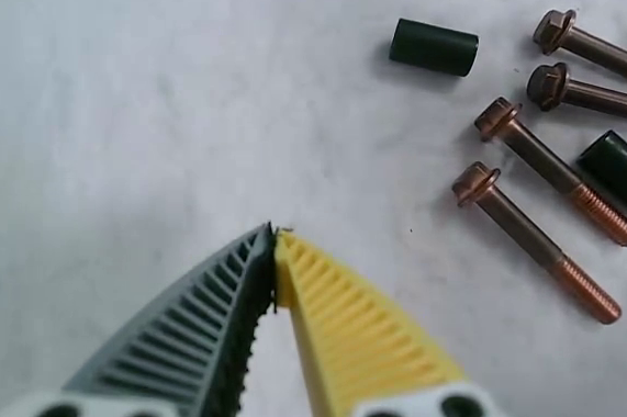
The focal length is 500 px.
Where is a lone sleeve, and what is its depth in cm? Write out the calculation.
Pixel: (433, 46)
Edges: (393, 39), (474, 57)
Size in the image = √((474 - 393)² + (57 - 39)²) = 83 px
True size ≈ 3.1 cm
Distance = focal length × true size / size in the image = 500 × 3.1 / 83 = 18.7 cm
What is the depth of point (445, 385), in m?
0.081
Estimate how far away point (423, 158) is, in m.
0.188
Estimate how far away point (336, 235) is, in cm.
17.8
